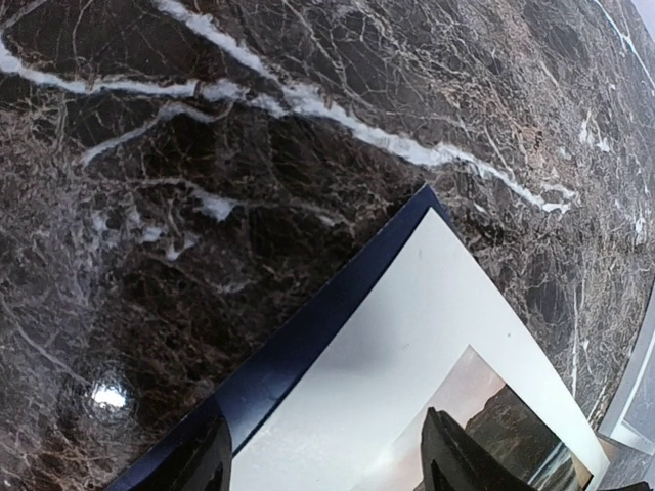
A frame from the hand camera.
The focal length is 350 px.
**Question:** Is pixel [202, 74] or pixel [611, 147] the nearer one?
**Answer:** Pixel [202, 74].

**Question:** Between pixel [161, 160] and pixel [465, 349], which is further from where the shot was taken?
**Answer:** I'd go with pixel [465, 349].

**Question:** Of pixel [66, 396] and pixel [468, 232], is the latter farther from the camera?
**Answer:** yes

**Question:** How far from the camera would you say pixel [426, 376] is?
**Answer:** About 12.0cm.

